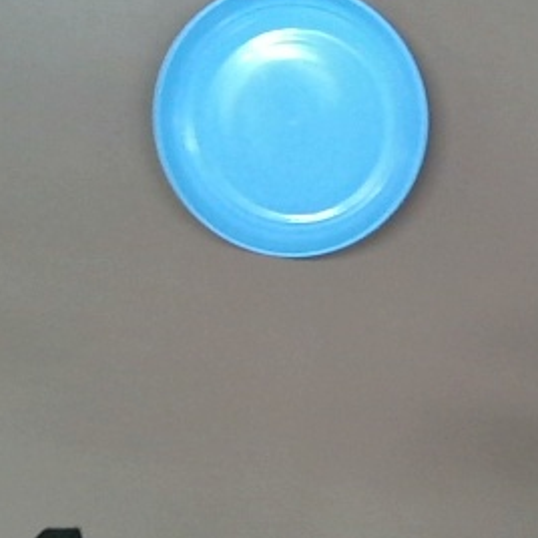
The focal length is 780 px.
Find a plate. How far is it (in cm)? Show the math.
Location: (292, 101)
Edge pixels: (153, 118), (428, 118)
Apparent size = 428 - 153 = 275 px
Actual size ~ 20.1 cm
Depth = focal length * actual size / apparent size = 780 * 20.1 / 275 = 57.0 cm
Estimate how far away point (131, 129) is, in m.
0.589
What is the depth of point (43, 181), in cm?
59.9
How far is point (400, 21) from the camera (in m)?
0.565
